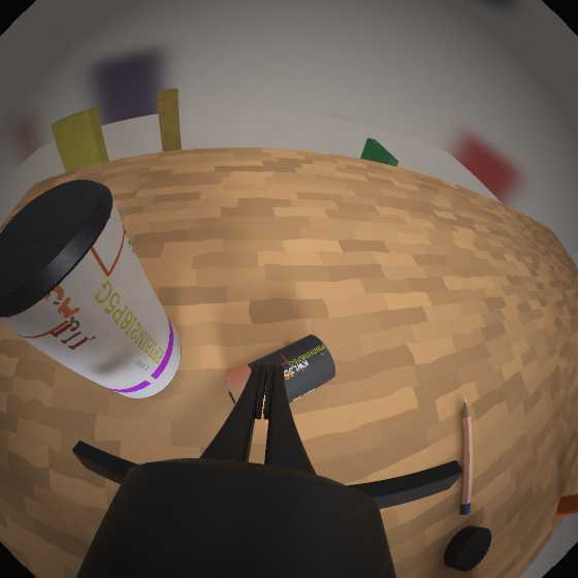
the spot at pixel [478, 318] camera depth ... 8.4 in
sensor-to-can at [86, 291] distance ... 2.1 in
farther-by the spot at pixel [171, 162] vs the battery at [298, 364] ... 6.8 in
